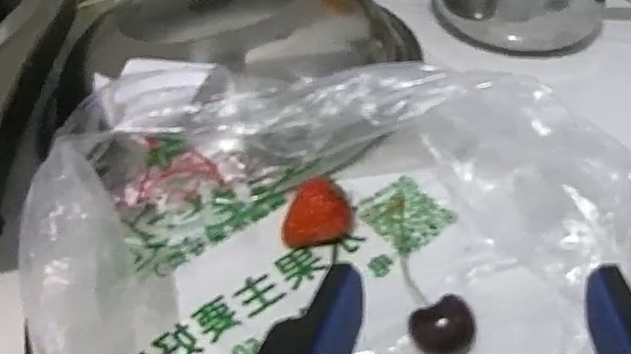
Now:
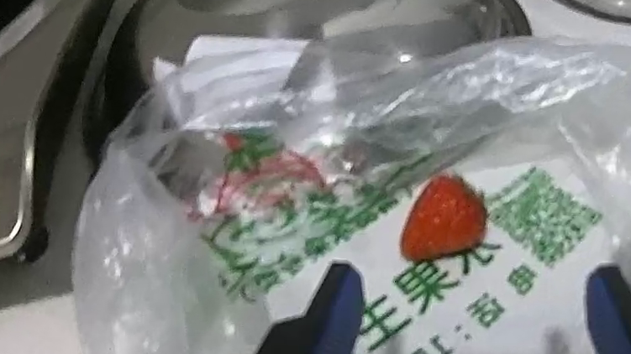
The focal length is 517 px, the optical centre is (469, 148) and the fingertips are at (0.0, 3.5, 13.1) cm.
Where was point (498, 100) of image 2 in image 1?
[364, 115]
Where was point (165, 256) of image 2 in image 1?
[95, 236]
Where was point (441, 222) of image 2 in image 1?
[314, 216]
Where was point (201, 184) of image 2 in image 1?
[127, 179]
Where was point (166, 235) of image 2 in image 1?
[97, 219]
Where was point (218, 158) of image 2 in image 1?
[141, 157]
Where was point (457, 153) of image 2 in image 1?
[341, 162]
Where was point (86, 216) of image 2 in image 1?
[33, 198]
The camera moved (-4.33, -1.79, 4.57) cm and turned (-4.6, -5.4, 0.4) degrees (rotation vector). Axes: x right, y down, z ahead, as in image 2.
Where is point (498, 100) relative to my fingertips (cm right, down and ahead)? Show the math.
In image 1: (364, 115)
Lens distortion: small
Without the rotation = (364, 115) rotated by (4.6, 5.4, -0.4) degrees = (413, 74)
Shift in x = 413 - 498 = -85 px
Pixels from centre = 413 - 469 = -56 px
Depth = (focal length * move right - pixels from centre * move ahead) / shift = (517 * (-4.33) - (-56) * 4.57) / (-85) = (-2238.61 - (-255.92)) / (-85) = -1982.69 / (-85) = 23.3 cm
Right of the camera = (x - centre x) * depth / focal length = (498 - 469) * 23.3 / 517 = 1.3 cm
Down from the camera = (y - centre y) * depth / focal length = (100 - 148) * 23.3 / 517 = -2.2 cm
From the fingertips = (right, down, depth) - fingertips = (1.3, -2.2, 23.3) - (0.0, 3.5, 13.1) = (1.3, -5.7, 10.2) cm
Between the fingers? no
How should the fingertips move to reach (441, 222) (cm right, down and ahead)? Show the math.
In image 1: (314, 216)
Lens distortion: too large to triangulate
Estimated depth ~ 21.2 cm
Right of the camera = (x - centre x) * depth / focal length = (441 - 469) * 21.2 / 517 = -1.1 cm
Down from the camera = (y - centre y) * depth / focal length = (222 - 148) * 21.2 / 517 = 3.0 cm
From the fingertips = (right, down, depth) - fingertips = (-1.1, 3.0, 21.2) - (0.0, 3.5, 13.1) = (-1.1, -0.5, 8.1) cm
Between the fingers? no
